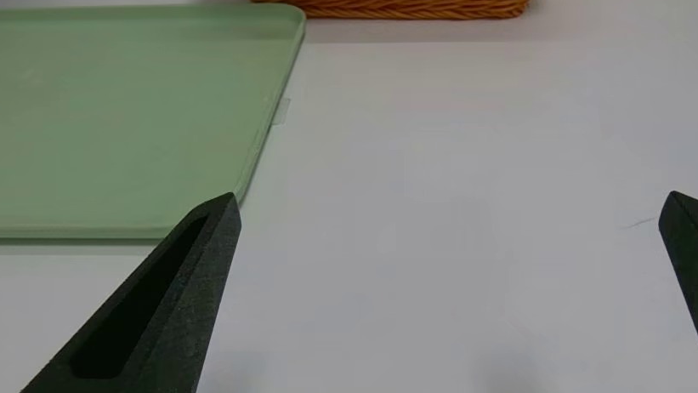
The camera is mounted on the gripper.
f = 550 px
**Question:** What's farther from the viewpoint: the spot at pixel (611, 156) or the spot at pixel (474, 361)?
**Answer:** The spot at pixel (611, 156)

**Question:** Estimate the real-world distance between the spot at pixel (474, 361) and the spot at pixel (511, 85).
**Answer:** Around 219mm

**Question:** How far is the spot at pixel (611, 156) to the spot at pixel (390, 236)?
**Answer:** Around 136mm

**Question:** distance from the spot at pixel (3, 261) to the spot at pixel (341, 339)?
**Answer:** Around 168mm

**Question:** the depth at the spot at pixel (341, 339)?
**Answer:** Around 218mm

**Question:** Judge whether the spot at pixel (3, 261) lies more than 100mm away from the camera. Answer yes or no.
**Answer:** Yes

**Question:** What's the depth to the spot at pixel (390, 236)?
**Answer:** Around 261mm

